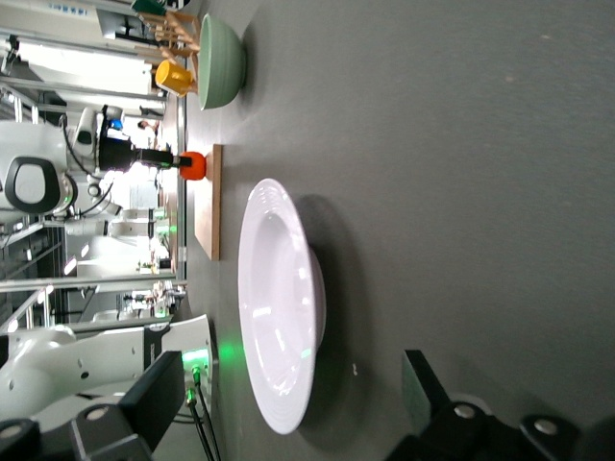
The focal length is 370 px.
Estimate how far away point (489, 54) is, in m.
0.155
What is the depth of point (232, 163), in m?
0.641
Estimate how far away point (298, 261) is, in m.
0.337
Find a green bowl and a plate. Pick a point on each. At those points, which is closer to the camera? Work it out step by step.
Green bowl: at (223, 53), depth ≈ 51.1 cm
Plate: at (281, 276), depth ≈ 37.3 cm
Depths: 37.3 < 51.1
Closer: plate
